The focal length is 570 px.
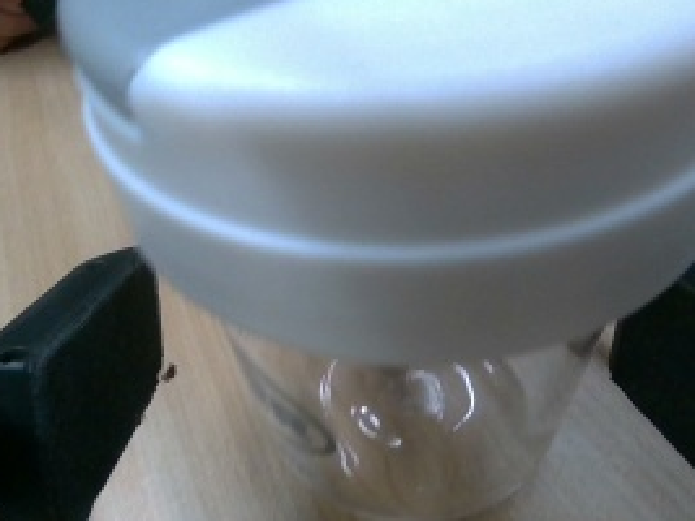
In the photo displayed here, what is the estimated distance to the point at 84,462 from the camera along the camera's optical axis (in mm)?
70

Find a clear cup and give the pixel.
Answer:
(430,420)

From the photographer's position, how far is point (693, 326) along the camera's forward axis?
76mm

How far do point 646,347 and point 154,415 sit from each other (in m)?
0.12

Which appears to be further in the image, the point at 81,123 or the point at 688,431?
the point at 81,123

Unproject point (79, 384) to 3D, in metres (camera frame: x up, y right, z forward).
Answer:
(-0.015, -0.033, 0.068)

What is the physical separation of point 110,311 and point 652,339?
7.7 cm

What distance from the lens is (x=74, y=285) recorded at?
0.08 metres

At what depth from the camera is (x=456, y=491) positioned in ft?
0.41

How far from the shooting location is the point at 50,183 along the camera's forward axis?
0.22 metres

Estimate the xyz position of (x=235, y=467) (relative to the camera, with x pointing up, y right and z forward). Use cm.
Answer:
(-5.2, -2.8, 14.1)

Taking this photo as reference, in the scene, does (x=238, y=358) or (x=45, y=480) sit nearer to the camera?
(x=45, y=480)

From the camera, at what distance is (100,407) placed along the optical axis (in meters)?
0.07

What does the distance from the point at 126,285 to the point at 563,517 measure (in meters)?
0.11

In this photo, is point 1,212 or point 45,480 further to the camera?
point 1,212

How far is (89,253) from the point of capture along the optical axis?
195mm

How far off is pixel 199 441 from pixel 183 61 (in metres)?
0.11

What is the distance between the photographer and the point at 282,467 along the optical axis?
14.0 cm
